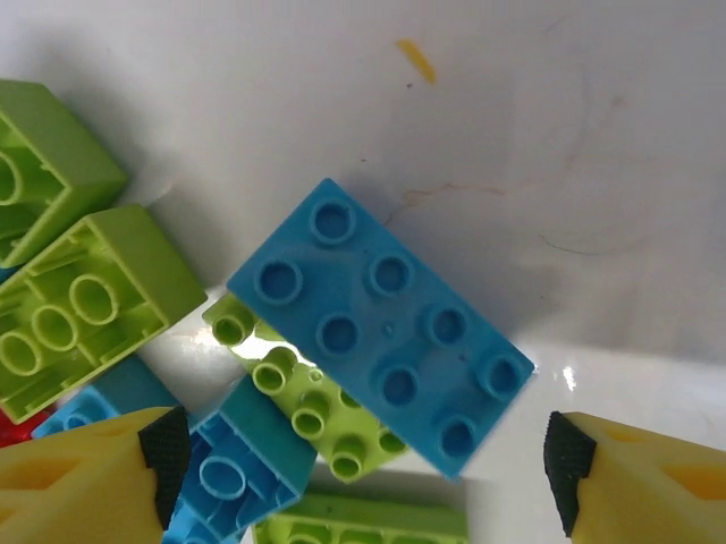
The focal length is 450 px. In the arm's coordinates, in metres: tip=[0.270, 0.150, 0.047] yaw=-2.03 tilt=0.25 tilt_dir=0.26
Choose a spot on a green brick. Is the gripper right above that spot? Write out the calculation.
Green brick: at (300, 408)
Where the gripper would land: (367, 431)
Offset right in the image: about -0.021 m
Offset up in the image: about -0.008 m (as if seen from straight overhead; perspective puts the point's pixel above the landing spot)
Image right, in the arm's axes = (cos(yaw), sin(yaw)) = (cos(-2.03), sin(-2.03)) = (-0.443, -0.896)
Image up, in the arm's axes = (-sin(yaw), cos(yaw)) = (0.896, -0.443)
Move = offset right * image right + offset up * image up = -0.021 * (-0.443, -0.896) + (-0.008) * (0.896, -0.443) = (0.002, 0.022) m
Goal = tip + move = (0.270, 0.150) + (0.002, 0.022) = (0.272, 0.172) m
Length of the move = sqrt(0.002^2 + 0.022^2) = 0.022 m
Lined up (within 0.02 m)? 0.022 >= 0.02, so no
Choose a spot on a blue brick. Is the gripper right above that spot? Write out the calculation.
Blue brick: at (380, 323)
Where the gripper would land: (367, 431)
Offset right in the image: about 0.002 m
Offset up in the image: about 0.022 m
Image right, in the arm's axes = (cos(yaw), sin(yaw)) = (cos(-2.03), sin(-2.03)) = (-0.443, -0.896)
Image up, in the arm's axes = (-sin(yaw), cos(yaw)) = (0.896, -0.443)
Move = offset right * image right + offset up * image up = 0.002 * (-0.443, -0.896) + 0.022 * (0.896, -0.443) = (0.019, -0.012) m
Goal = tip + move = (0.270, 0.150) + (0.019, -0.012) = (0.289, 0.138) m
Length of the move = sqrt(0.019^2 + (-0.012)^2) = 0.022 m
Lined up (within 0.02 m)? 0.022 >= 0.02, so no
